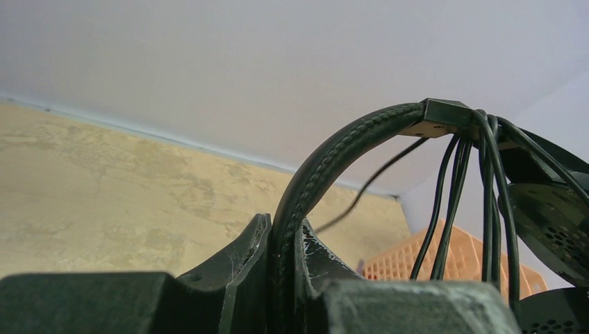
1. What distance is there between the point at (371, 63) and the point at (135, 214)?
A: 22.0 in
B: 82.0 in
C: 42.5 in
A
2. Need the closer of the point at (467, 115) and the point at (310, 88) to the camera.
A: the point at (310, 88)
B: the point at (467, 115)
B
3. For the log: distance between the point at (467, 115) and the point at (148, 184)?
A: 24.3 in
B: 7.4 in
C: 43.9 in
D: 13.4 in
A
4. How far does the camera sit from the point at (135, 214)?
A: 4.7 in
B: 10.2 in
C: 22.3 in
C
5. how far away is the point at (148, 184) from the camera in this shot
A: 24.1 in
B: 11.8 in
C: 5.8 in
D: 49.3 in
A
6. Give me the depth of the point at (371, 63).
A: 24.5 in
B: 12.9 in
A
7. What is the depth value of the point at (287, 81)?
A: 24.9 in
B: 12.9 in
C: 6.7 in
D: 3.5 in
A
